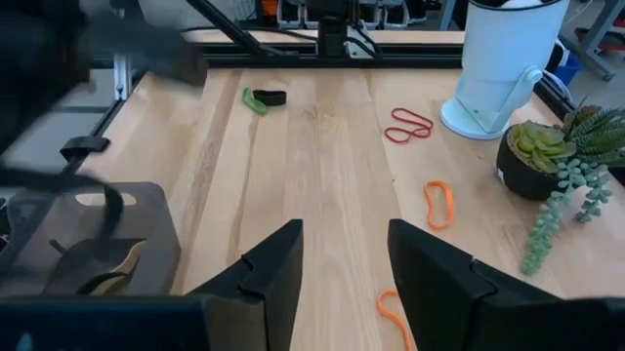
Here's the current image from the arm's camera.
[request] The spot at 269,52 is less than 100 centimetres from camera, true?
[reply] yep
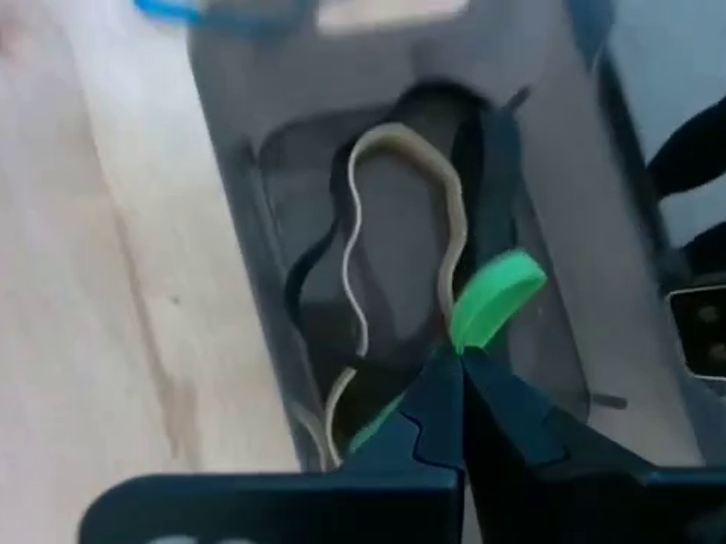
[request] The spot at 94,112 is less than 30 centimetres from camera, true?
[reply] yep
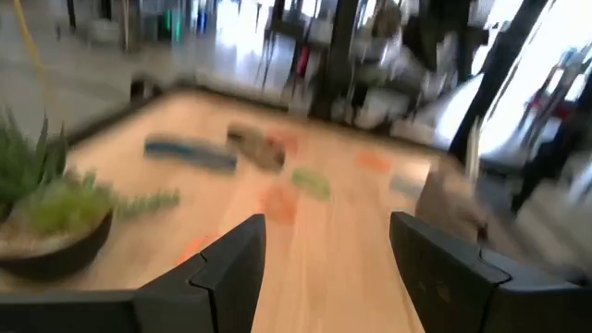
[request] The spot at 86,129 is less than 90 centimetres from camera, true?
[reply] yep
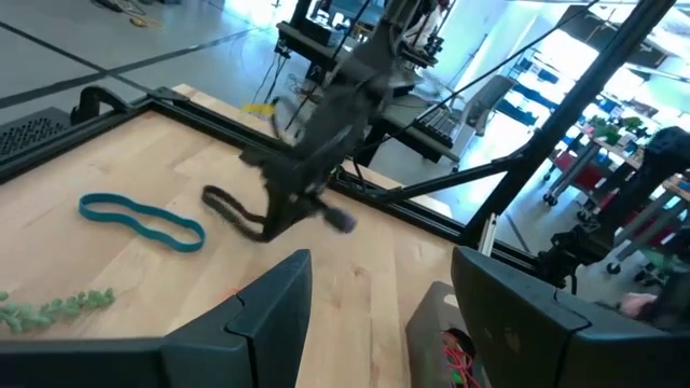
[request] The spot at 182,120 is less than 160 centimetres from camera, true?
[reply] yep
